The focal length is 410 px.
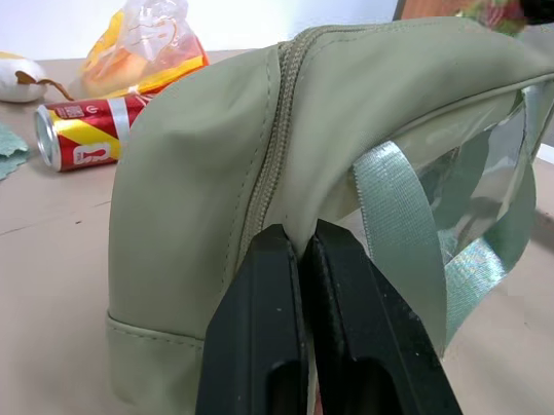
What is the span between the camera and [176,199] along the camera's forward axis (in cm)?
11.6

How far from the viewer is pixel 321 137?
10.0 cm

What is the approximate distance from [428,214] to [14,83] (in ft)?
1.522

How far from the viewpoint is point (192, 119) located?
11.2 cm

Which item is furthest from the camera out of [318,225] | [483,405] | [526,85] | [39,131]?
[39,131]

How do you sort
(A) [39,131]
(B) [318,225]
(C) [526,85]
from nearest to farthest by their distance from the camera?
(B) [318,225]
(C) [526,85]
(A) [39,131]

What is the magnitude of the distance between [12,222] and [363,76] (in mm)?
274

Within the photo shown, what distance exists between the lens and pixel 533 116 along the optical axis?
16.2cm

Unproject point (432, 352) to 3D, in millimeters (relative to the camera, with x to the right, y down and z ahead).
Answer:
(24, 23, 63)

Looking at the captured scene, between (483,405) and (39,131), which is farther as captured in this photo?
(39,131)

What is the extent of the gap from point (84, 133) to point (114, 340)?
0.813 feet

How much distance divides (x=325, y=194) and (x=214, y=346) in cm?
4.6

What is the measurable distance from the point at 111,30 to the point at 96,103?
13.4 cm

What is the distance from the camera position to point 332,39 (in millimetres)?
118

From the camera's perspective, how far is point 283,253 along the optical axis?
0.080m

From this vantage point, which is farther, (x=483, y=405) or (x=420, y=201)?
(x=483, y=405)

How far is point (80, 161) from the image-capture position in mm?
336

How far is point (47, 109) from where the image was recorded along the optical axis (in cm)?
31.7

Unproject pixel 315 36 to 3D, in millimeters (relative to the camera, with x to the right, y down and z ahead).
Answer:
(11, -50, 118)

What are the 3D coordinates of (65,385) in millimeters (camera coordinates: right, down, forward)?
(-99, 83, 181)

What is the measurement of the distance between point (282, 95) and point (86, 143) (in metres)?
0.275

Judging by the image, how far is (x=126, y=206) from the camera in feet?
0.390

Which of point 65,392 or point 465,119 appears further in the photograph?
point 65,392
